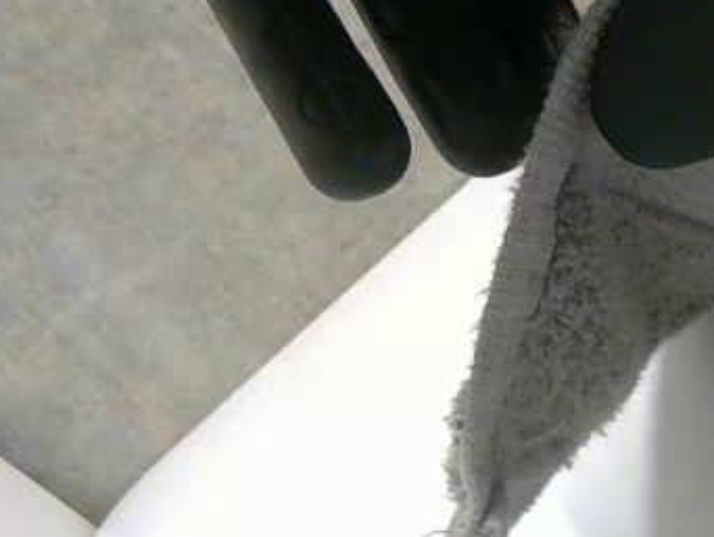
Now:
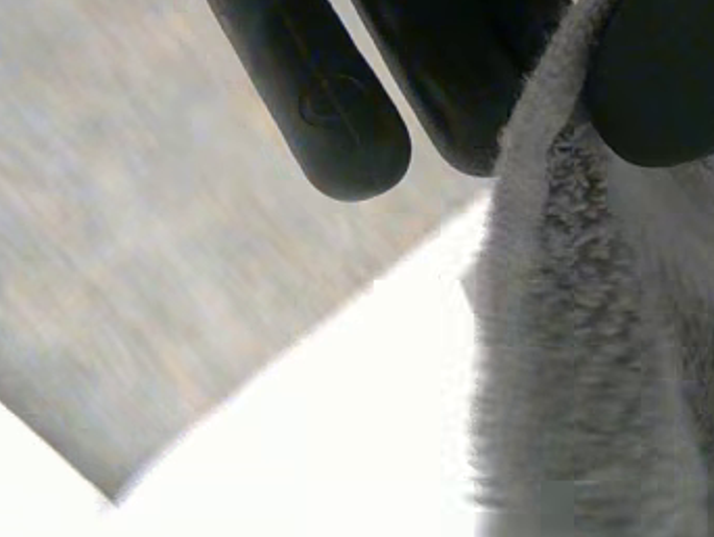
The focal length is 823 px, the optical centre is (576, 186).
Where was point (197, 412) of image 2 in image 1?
[168, 440]
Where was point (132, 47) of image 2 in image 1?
[81, 119]
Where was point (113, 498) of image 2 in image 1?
[97, 522]
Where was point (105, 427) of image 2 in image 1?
[84, 460]
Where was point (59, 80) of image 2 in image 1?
[16, 154]
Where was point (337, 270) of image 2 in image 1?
[286, 304]
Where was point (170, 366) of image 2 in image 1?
[139, 401]
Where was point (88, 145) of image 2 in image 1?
[48, 210]
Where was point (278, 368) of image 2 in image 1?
[238, 397]
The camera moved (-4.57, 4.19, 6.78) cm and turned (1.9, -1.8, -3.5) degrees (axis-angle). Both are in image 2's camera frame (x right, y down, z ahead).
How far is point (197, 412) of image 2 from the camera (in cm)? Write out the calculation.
Match in image 1: (168, 440)
Lens distortion: small
Corrected for the turn = (168, 440) rotated by (-1.9, 1.8, 3.5) degrees = (180, 441)
Shift in y = 441 - 412 = 29 px
Pixels from centre = 441 - 186 = 255 px
Depth = (focal length · move down - pixels from centre · move ahead) / shift = (823 · 4.19 - 255 · 6.78) / 29 = (3448.37 - 1728.9) / 29 = 1719.47 / 29 = 59.3 cm
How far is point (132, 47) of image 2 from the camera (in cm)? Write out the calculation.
Match in image 1: (81, 119)
Lens distortion: small
Corrected for the turn = (81, 119) rotated by (-1.9, 1.8, 3.5) degrees = (121, 119)
Shift in y = 119 - 47 = 72 px
Pixels from centre = 119 - 186 = -67 px
Depth = (focal length · move down - pixels from centre · move ahead) / shift = (823 · 4.19 - (-67) · 6.78) / 72 = (3448.37 - (-454.26)) / 72 = 3902.63 / 72 = 54.2 cm
